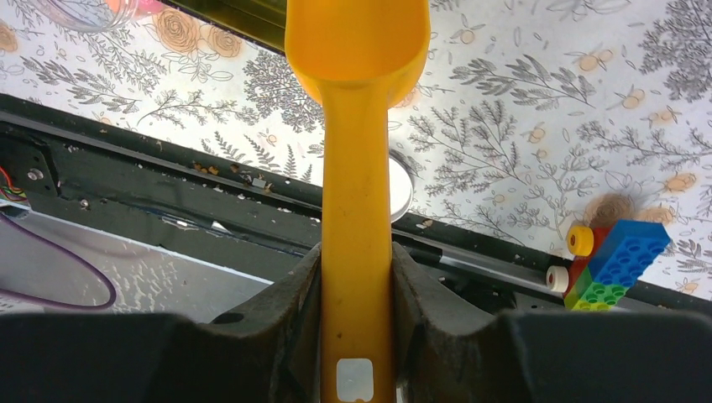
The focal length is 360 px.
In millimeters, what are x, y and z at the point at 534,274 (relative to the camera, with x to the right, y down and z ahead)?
(194, 77, 401)

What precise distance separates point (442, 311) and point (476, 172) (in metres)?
0.27

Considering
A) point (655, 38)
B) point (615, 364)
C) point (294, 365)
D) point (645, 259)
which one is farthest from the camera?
point (645, 259)

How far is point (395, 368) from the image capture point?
10.6 centimetres

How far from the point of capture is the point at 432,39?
269 mm

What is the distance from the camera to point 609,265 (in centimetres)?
30.3

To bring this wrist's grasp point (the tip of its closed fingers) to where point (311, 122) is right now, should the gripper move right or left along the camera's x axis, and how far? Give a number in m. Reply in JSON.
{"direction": "left", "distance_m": 0.042}

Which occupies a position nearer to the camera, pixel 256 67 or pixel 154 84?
pixel 256 67

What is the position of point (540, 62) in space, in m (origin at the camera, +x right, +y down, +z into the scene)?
(0.134, -0.106, 0.266)

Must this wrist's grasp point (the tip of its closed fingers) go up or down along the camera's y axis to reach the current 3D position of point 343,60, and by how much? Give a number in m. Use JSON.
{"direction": "up", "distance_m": 0.071}

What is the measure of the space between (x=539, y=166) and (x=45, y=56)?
1.493ft

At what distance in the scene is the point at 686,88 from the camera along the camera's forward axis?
261 mm

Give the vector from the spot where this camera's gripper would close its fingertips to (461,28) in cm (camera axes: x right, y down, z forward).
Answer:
(7.5, -14.6, 11.2)

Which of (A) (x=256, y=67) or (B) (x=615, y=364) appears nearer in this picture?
(B) (x=615, y=364)

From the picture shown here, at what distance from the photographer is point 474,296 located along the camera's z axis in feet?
1.27

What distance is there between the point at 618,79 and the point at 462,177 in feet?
0.45

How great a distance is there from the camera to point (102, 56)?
0.32 metres

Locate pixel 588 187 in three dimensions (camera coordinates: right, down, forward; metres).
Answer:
(0.202, -0.016, 0.318)

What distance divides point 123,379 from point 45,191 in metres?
0.53

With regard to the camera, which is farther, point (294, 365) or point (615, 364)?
point (294, 365)

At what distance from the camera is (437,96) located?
0.963 ft

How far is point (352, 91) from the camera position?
12.9cm

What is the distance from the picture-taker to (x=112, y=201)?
16.55 inches

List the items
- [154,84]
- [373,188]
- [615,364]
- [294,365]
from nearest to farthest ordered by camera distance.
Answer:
[615,364]
[294,365]
[373,188]
[154,84]

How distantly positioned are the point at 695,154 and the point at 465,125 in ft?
0.60

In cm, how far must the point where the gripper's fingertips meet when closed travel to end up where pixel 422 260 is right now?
26.0

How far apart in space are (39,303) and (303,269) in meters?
0.71
